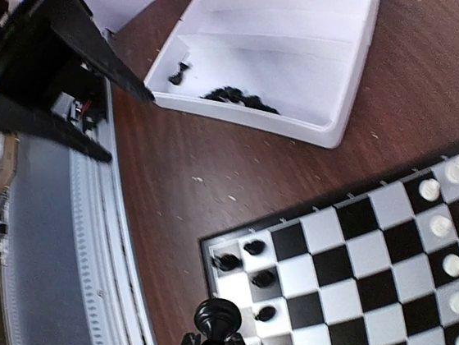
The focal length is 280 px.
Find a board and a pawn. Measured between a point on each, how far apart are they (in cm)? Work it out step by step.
Board: at (364, 324), depth ≈ 18.6 cm
Pawn: at (255, 248), depth ≈ 24.6 cm
Difference in the image plane ≈ 10.2 cm
Depth difference = 24.6 - 18.6 = 6.0 cm
Straight-line distance = sqrt(difference in the image plane^2 + depth difference^2) = sqrt(10.2^2 + 6.0^2) = 11.8 cm
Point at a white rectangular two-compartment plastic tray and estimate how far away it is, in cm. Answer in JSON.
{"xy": [295, 53], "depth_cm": 29.1}
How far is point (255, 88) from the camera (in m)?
0.310
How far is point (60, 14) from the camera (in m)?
0.112
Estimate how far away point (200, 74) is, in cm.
36.2
